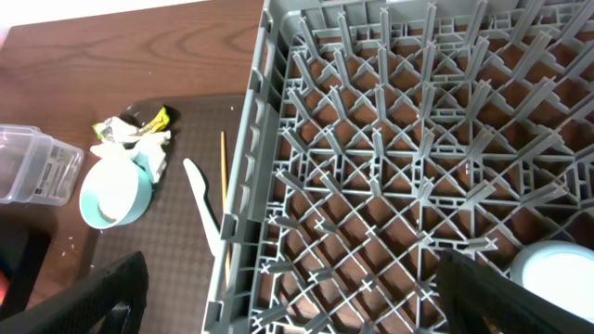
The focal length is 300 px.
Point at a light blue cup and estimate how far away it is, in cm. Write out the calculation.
Location: (116, 180)
Edges: (79, 199), (150, 184)
Size in pixels = √((150 − 79)² + (199 − 184)²) = 73 px
Real size ≈ 12.2 cm
Distance = focal length × real size / size in pixels = 300 × 12.2 / 73 = 50.1 cm
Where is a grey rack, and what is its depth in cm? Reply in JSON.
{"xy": [409, 174], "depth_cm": 37.9}
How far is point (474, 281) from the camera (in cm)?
7.4
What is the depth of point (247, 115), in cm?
37.7
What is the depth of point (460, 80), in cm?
39.1
